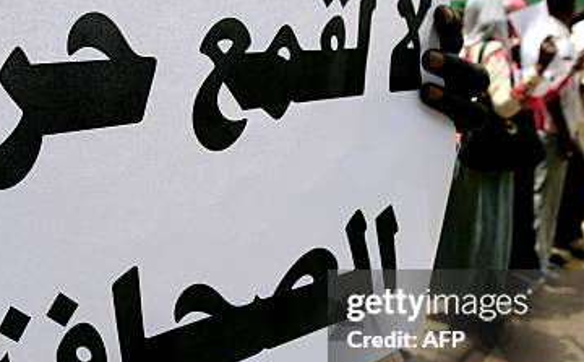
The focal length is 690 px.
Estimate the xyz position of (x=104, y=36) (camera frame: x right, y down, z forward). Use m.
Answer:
(-0.18, -0.14, 0.64)

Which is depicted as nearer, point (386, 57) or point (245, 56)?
point (245, 56)

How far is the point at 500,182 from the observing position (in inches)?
106

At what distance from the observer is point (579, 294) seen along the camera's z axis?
340cm

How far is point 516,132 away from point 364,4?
1972 millimetres

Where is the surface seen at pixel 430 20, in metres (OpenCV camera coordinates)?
(0.18, -0.21, 0.92)

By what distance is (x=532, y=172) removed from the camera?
3091 mm

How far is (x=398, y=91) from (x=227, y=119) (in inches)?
10.5

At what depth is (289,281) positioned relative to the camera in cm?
81

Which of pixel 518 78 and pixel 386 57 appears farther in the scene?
pixel 518 78

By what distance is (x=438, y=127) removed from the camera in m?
0.94

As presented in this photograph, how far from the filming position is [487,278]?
2.69 m

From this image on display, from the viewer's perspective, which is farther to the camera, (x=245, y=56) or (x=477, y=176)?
(x=477, y=176)

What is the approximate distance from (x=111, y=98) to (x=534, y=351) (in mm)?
2567

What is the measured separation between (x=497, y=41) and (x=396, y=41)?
177 cm

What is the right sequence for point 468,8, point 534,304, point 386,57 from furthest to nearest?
point 534,304
point 468,8
point 386,57

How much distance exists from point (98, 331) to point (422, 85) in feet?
1.70

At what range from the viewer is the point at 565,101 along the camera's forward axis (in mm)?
3331

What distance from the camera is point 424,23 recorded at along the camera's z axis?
0.92 metres

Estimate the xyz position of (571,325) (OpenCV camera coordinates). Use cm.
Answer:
(121, 63, 305)

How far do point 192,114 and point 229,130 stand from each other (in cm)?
5

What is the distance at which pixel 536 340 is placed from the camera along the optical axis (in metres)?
2.92

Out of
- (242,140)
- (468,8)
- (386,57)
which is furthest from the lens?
(468,8)
